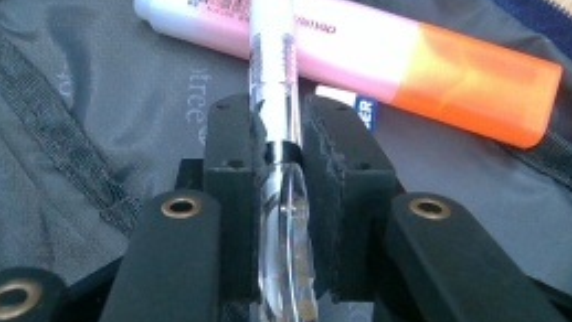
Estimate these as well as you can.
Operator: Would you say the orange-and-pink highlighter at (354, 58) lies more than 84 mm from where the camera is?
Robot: Yep.
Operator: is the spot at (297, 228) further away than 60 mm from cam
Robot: Yep.
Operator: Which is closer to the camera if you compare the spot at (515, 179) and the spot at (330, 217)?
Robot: The spot at (330, 217).
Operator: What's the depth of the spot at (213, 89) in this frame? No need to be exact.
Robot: Roughly 139 mm.
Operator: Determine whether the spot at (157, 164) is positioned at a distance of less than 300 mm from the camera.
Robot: Yep.
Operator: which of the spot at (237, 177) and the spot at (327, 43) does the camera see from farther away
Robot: The spot at (327, 43).
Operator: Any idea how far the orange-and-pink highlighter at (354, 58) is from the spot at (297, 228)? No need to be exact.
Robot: Roughly 58 mm.
